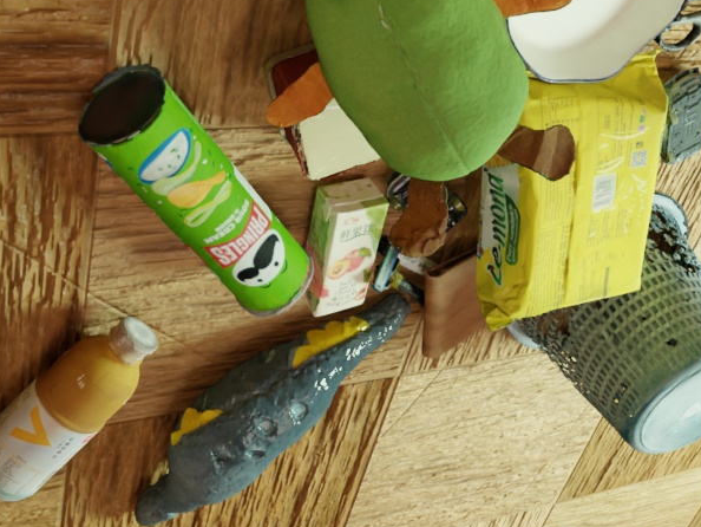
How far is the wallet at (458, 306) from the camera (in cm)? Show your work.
Edge pixels: (474, 253), (425, 356)
True size across the view ~ 11.0 cm
Size in the image = sqrt((474 - 425)**2 + (356 - 253)**2) = 114 px
Focal length ~ 1080 px
Depth = focal length * true size / size in the image = 1080 * 11.0 / 114 = 104.2 cm
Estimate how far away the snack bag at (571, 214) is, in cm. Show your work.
Edge pixels: (654, 56), (490, 327)
True size across the view ~ 27.4 cm
Size in the image = sqrt((654 - 490)**2 + (327 - 56)**2) = 317 px
Depth = focal length * true size / size in the image = 1080 * 27.4 / 317 = 93.4 cm
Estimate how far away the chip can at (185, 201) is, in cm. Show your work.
Edge pixels: (98, 83), (302, 295)
True size across the view ~ 22.2 cm
Size in the image = sqrt((302 - 98)**2 + (295 - 83)**2) = 294 px
Depth = focal length * true size / size in the image = 1080 * 22.2 / 294 = 81.6 cm
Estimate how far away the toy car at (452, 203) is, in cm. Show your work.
Edge pixels: (386, 184), (466, 213)
True size across the view ~ 7.4 cm
Size in the image = sqrt((466 - 386)**2 + (213 - 184)**2) = 85 px
Depth = focal length * true size / size in the image = 1080 * 7.4 / 85 = 94.0 cm
